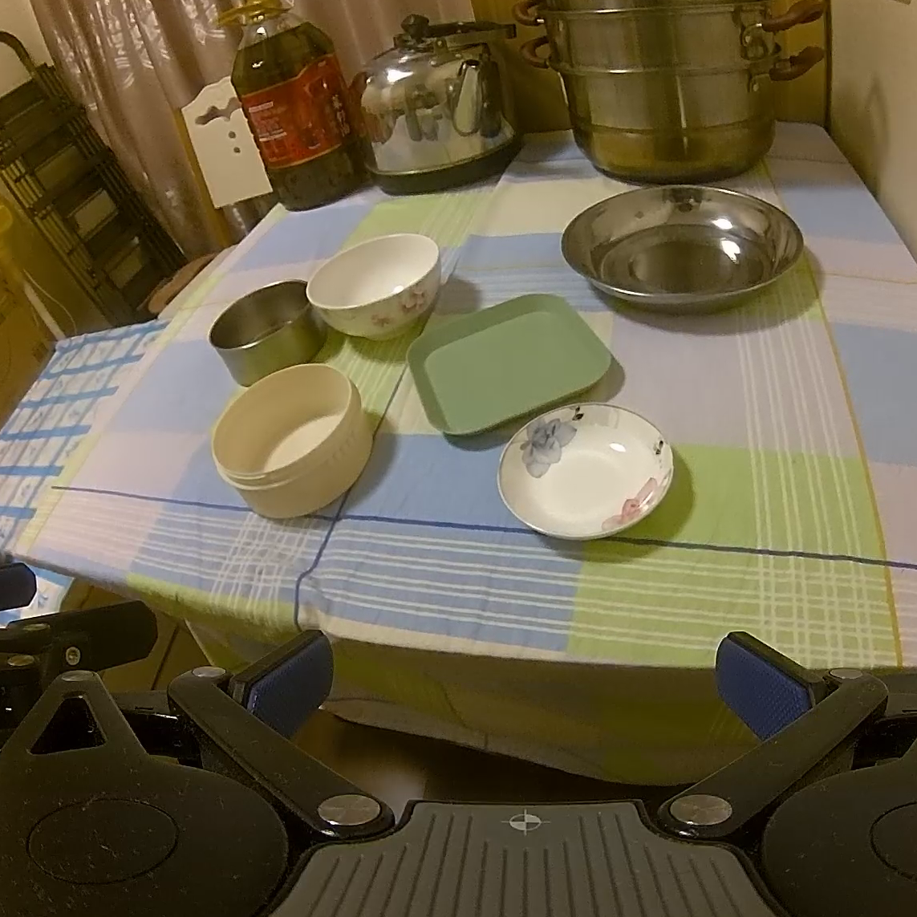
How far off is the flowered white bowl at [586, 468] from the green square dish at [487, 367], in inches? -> approximately 5.3 inches
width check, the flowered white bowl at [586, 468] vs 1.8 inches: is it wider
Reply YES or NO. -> YES
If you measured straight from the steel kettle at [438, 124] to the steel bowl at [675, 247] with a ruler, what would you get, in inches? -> approximately 14.7 inches
